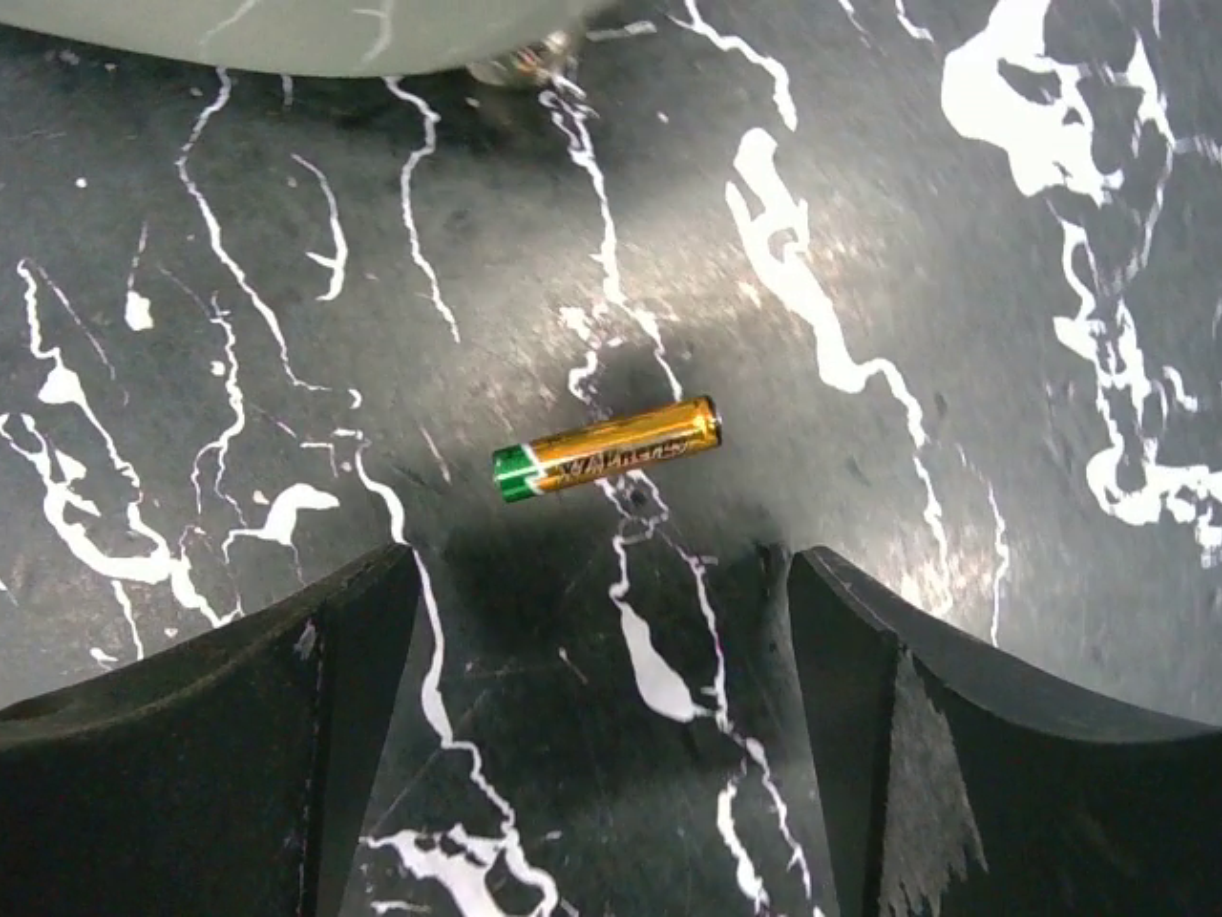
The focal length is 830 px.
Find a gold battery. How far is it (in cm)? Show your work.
Pixel: (541, 467)
Edges: (494, 478), (719, 419)
Apparent size = sqrt((719 - 494)^2 + (478 - 419)^2) = 233 px
True size ≈ 4.4 cm
Depth = focal length * true size / apparent size = 830 * 4.4 / 233 = 15.7 cm
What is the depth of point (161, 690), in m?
0.081
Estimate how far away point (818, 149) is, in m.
0.157
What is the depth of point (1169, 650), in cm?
16.7
